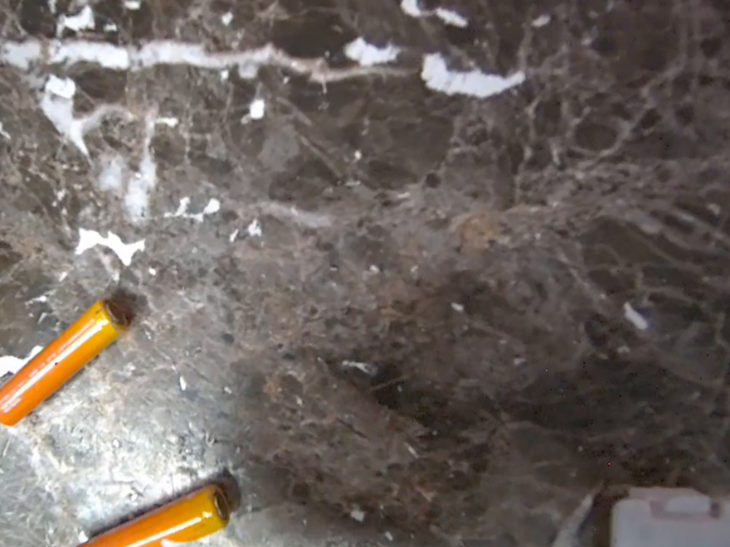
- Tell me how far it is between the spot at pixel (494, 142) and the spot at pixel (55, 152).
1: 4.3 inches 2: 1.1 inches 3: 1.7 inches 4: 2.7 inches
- 1
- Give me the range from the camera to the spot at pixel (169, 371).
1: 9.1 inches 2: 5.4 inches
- 2
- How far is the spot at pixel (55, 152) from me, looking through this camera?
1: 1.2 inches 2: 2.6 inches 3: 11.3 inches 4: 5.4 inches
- 4
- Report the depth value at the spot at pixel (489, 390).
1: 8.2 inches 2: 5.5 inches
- 2
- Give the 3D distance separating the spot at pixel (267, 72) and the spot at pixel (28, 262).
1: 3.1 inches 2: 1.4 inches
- 1
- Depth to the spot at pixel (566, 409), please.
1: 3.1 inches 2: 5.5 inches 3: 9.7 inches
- 2
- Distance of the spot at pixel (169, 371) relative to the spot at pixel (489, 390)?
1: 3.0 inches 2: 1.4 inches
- 1
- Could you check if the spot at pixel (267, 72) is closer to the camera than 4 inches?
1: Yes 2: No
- 2
